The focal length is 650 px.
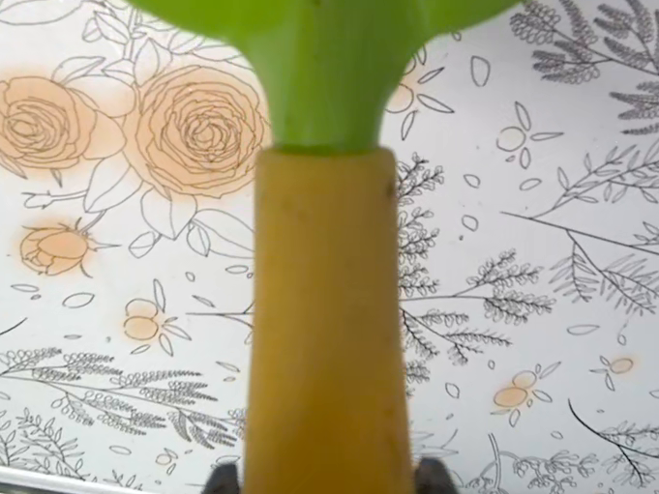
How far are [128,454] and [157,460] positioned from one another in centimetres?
1.1

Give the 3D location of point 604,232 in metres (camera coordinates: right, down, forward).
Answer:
(0.086, -0.006, 0.208)

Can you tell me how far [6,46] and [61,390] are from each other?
0.390 feet

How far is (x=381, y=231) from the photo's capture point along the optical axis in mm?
75

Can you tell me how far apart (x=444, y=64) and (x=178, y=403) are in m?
0.15

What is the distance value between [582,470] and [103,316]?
210 mm

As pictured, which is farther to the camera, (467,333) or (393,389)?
(467,333)

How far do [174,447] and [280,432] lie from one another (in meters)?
0.19

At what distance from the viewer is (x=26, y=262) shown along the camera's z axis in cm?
19.0

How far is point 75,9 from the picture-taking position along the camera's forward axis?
143mm

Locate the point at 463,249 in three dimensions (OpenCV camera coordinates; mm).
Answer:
(41, -1, 206)

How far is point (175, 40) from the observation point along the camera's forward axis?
151mm

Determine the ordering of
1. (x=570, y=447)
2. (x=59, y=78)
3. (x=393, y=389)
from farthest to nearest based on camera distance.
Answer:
1. (x=570, y=447)
2. (x=59, y=78)
3. (x=393, y=389)

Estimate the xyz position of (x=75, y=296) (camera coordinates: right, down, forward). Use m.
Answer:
(-0.077, 0.012, 0.201)

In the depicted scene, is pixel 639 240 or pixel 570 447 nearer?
pixel 639 240

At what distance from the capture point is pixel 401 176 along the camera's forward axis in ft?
0.61

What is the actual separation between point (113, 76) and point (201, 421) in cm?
13.2

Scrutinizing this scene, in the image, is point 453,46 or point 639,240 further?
point 639,240

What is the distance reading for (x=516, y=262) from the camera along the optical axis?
0.695ft

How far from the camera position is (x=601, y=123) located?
7.10 inches

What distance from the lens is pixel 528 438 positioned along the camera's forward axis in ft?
0.91

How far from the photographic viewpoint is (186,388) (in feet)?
0.77

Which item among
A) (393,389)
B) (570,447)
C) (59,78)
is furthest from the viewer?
(570,447)
